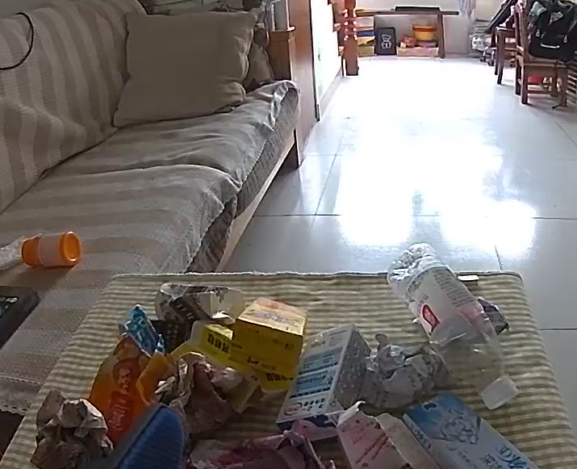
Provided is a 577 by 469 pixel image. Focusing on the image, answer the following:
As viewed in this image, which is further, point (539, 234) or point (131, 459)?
point (539, 234)

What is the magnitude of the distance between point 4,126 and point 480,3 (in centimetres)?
432.9

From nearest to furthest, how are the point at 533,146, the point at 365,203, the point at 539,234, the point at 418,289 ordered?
the point at 418,289, the point at 539,234, the point at 365,203, the point at 533,146

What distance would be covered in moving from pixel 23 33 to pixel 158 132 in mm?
544

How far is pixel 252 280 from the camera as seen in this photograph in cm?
62.9

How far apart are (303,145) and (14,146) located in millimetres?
1366

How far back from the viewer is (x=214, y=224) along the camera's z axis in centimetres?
109.1

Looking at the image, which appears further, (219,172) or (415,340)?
(219,172)

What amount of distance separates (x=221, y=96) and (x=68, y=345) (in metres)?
1.22

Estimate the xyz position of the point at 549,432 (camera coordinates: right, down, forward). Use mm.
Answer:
(220, 171, 360)

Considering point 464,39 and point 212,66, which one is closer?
point 212,66

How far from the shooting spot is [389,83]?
3.41 m

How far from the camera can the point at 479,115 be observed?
2628 mm

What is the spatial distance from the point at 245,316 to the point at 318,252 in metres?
1.13

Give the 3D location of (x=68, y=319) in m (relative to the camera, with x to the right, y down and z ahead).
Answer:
(-0.338, 0.120, 0.696)

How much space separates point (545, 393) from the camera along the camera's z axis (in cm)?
39.9

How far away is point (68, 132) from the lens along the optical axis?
136.8cm

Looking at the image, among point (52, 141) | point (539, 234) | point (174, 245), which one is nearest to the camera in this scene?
point (174, 245)

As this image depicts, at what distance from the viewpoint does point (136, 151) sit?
1390mm

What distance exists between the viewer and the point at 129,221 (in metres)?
0.96

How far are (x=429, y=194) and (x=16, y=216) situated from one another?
1.40 meters

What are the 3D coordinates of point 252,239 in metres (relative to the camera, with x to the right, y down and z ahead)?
(-0.121, 0.015, 1.652)

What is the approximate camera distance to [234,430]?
1.378 ft
